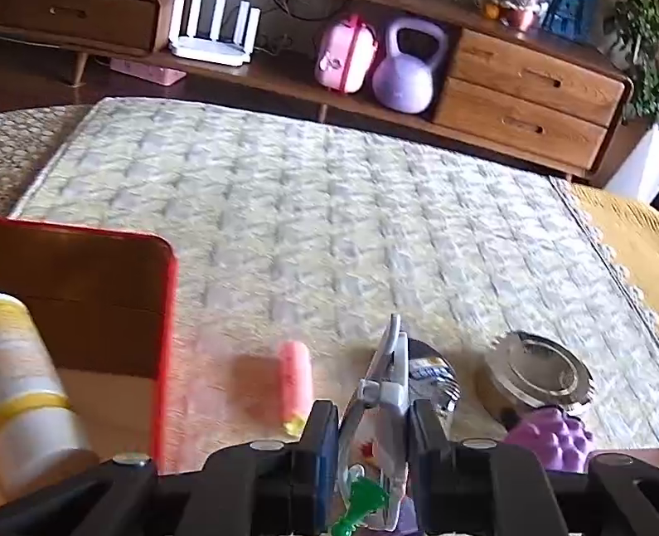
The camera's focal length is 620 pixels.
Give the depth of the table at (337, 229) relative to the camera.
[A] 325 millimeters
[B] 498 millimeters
B
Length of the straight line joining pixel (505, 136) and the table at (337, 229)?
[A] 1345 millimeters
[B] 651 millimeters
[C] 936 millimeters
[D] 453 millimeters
A
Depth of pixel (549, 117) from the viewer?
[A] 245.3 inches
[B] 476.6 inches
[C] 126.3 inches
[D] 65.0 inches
D
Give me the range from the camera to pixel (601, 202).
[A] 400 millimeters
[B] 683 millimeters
B
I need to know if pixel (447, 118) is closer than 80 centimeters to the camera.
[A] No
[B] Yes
A
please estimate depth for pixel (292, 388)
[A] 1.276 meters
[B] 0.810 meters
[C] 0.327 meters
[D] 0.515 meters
C
